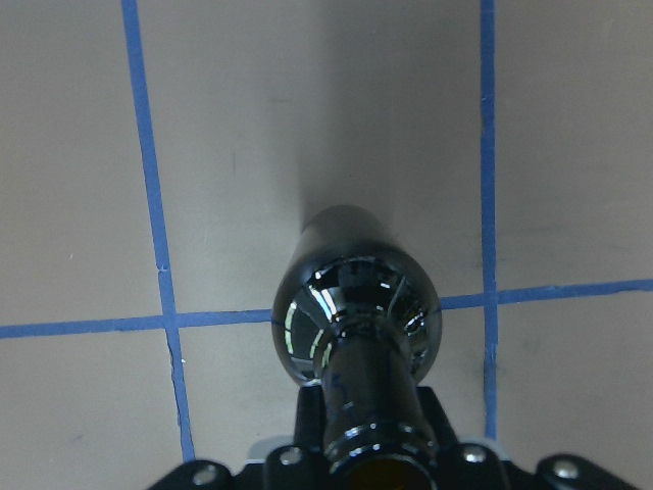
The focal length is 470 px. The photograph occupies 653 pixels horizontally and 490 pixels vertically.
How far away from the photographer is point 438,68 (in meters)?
0.33

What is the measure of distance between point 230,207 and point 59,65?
146 millimetres

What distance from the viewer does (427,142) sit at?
1.099ft

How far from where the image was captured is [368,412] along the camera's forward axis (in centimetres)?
11.5

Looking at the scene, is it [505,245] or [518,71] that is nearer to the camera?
[518,71]

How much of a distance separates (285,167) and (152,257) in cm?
11.7

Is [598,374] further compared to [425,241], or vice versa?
[598,374]

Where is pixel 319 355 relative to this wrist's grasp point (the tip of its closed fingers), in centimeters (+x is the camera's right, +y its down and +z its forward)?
(-1.6, -2.0, 0.4)

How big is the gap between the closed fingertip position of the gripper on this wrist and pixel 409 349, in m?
0.03

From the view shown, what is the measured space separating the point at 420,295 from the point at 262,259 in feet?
0.61

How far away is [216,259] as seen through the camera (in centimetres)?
34.6

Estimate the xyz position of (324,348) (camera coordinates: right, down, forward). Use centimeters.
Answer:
(-0.2, 3.6, 16.3)

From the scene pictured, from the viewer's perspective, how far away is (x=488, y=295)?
0.36m

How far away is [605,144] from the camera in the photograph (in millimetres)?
340

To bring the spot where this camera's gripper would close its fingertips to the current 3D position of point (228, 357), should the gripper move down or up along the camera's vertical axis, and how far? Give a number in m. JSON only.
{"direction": "down", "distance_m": 0.028}

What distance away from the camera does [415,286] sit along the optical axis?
183 mm

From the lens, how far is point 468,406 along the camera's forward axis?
0.38 metres

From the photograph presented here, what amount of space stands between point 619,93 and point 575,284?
141 millimetres

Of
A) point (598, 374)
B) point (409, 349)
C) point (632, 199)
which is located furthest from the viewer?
point (598, 374)

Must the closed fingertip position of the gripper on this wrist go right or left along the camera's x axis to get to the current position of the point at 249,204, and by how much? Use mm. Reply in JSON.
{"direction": "left", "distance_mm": 70}

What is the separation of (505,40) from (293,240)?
203 millimetres

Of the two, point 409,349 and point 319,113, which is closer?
point 409,349

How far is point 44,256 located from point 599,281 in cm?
41.3

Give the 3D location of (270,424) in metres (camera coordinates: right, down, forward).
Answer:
(-0.047, 0.142, 0.371)

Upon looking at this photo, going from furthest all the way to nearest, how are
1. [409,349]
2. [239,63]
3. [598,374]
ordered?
[598,374]
[239,63]
[409,349]

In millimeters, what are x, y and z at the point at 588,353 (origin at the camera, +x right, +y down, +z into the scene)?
(202, 86, 370)

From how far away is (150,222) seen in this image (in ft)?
1.11
